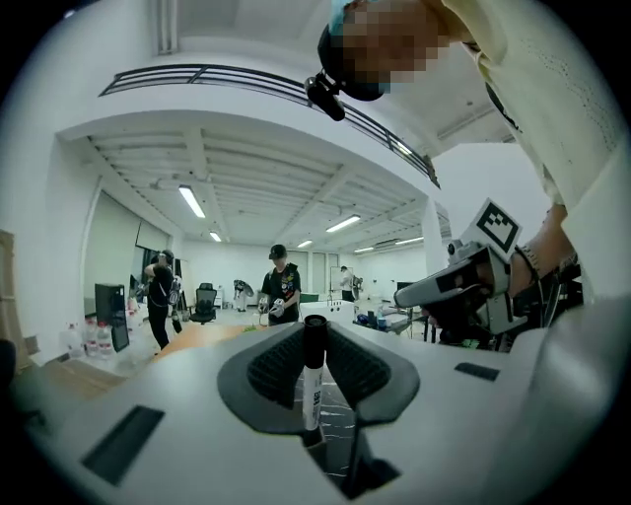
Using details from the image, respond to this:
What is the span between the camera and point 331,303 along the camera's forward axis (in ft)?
14.230

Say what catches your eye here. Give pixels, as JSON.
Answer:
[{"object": "pen", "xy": [312, 380]}]

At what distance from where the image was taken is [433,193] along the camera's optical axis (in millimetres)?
2428

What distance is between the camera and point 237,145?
5.100 ft

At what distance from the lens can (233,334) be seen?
1.457m

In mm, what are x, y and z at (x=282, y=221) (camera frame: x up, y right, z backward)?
(927, -1015, -4389)

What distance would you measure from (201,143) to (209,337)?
2.331 meters

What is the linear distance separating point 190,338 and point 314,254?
557.3 centimetres

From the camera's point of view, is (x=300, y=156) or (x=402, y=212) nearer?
(x=300, y=156)

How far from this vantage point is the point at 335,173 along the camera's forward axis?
7.266 feet

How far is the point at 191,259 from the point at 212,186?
469.5cm

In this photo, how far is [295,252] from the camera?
652.3cm

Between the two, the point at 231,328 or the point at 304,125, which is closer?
the point at 304,125

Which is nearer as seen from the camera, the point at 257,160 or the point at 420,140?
the point at 257,160

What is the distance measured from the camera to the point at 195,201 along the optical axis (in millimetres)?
2140

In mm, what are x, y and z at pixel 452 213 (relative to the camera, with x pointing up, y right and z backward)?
(874, 3077, -2629)

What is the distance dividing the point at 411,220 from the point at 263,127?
455.7cm

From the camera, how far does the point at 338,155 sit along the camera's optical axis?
1.510 metres
